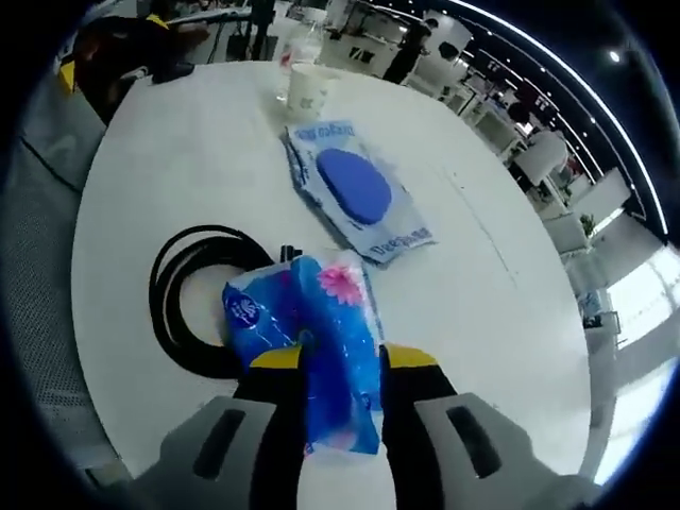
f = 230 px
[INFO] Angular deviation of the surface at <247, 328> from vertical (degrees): 66
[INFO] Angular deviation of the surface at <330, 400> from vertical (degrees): 53
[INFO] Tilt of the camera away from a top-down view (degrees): 35
